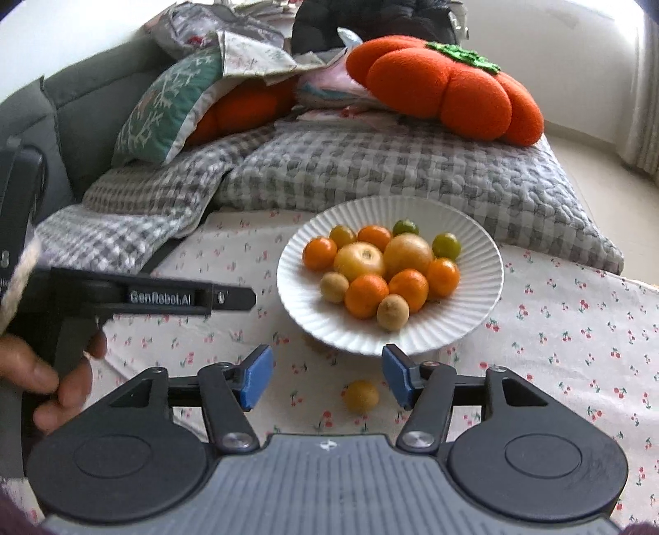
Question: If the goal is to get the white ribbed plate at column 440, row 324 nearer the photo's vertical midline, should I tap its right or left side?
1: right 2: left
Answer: 1

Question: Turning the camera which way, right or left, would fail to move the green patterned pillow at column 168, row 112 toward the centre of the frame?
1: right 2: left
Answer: 1

